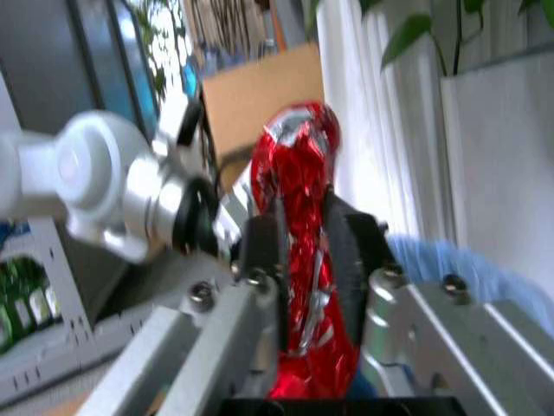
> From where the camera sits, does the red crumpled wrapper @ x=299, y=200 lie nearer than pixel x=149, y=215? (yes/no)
yes
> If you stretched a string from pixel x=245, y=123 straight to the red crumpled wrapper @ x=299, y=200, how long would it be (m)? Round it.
About 0.65 m apart.
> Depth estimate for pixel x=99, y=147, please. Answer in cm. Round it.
28 cm or so.
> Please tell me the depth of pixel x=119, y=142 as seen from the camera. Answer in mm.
I'd estimate 290 mm.
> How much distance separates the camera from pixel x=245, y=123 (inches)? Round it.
It's about 30 in away.
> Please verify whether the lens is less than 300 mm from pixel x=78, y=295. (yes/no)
no
